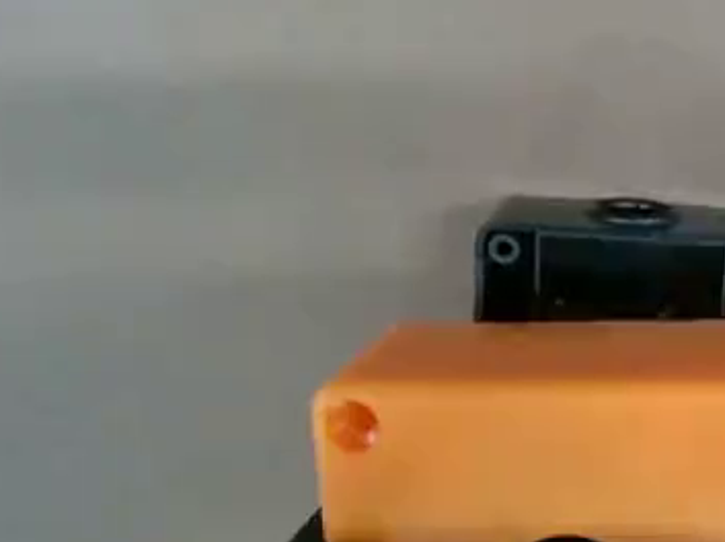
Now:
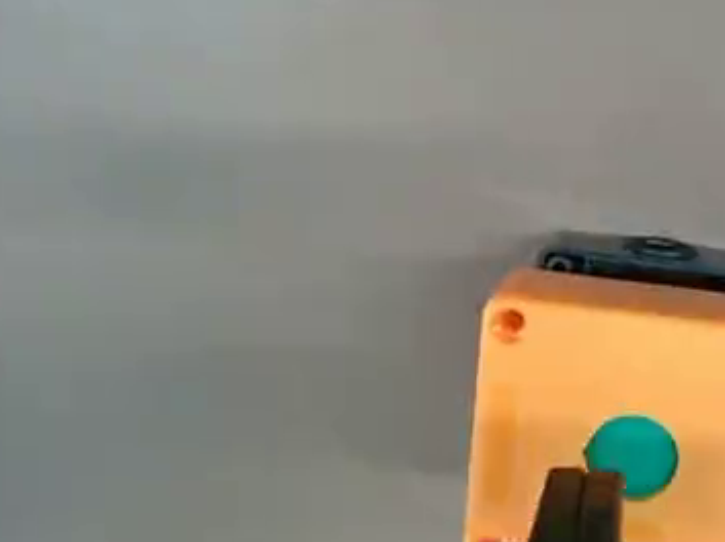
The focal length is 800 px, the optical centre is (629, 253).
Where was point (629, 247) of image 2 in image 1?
[593, 215]
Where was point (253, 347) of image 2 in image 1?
[143, 364]
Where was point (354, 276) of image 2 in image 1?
[256, 269]
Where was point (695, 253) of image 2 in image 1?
[677, 217]
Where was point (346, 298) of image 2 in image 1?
[249, 297]
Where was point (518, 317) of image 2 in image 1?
moved
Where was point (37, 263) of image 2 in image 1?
out of view
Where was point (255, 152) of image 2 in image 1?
[113, 122]
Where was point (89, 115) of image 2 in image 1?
out of view
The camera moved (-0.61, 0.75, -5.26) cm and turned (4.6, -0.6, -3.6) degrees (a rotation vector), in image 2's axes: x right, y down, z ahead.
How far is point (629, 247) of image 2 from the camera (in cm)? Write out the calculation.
Same point in image 1: (593, 215)
Lens distortion: small
Corrected for the turn = (593, 215) rotated by (-4.6, 0.6, 3.6) degrees = (602, 277)
Parallax in y = 277 − 247 = 30 px
Pixels from centre = 277 − 253 = 24 px
Depth = (focal length × move down − pixels from centre × move ahead) / parallax = (800 × 0.75 − 24 × (-5.26)) / 30 = (600 − (-126.24)) / 30 = 726.24 / 30 = 24.2 cm
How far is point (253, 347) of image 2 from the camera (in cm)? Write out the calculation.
Same point in image 1: (143, 364)
Lens distortion: small
Corrected for the turn = (143, 364) rotated by (-4.6, 0.6, 3.6) degrees = (140, 398)
Parallax in x = 140 − 253 = -113 px
Pixels from centre = 140 − 629 = -489 px
Depth = (focal length × move right − pixels from centre × move ahead) / parallax = (800 × (-0.61) − (-489) × (-5.26)) / (-113) = (-488 − 2572.14) / (-113) = -3060.14 / (-113) = 27.1 cm
